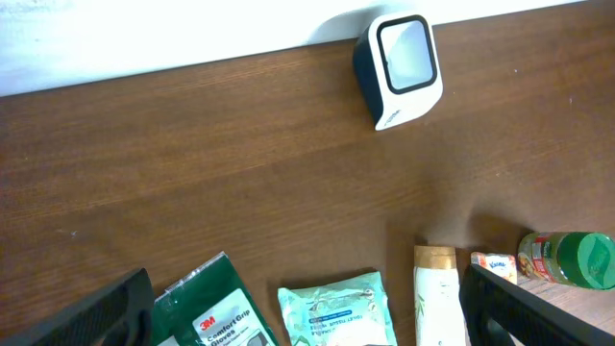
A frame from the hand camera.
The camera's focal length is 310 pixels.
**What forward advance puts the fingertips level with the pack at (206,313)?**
16.2 cm.

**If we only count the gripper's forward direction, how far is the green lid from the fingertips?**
21.2 cm.

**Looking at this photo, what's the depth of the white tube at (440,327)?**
35.6 cm.

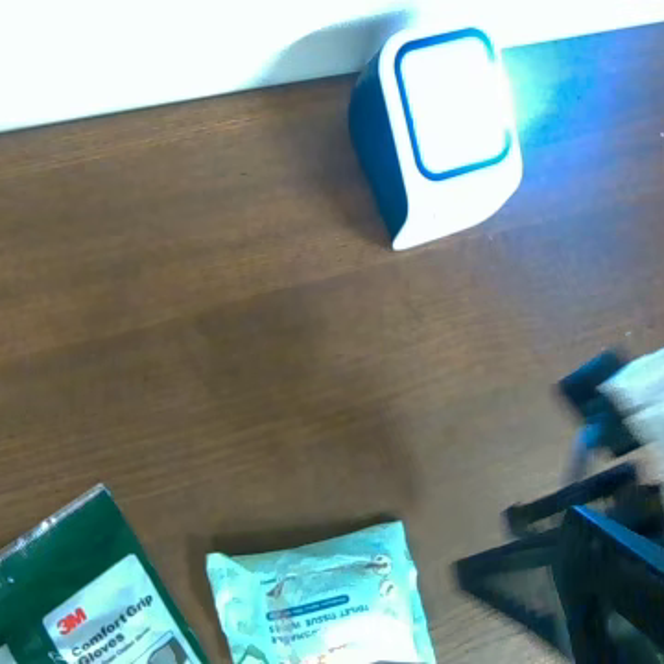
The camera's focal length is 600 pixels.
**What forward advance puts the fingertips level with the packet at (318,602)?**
16.7 cm.

